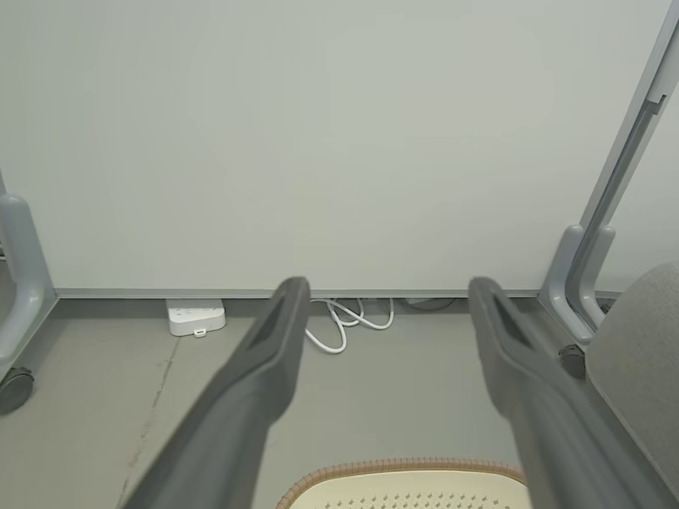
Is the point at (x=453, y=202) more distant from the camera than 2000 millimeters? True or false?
False
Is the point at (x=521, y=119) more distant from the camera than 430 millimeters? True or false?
True
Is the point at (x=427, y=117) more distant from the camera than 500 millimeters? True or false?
True
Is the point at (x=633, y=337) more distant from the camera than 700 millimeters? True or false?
False
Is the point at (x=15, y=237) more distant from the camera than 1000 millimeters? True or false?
False
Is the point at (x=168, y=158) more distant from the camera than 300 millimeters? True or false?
True
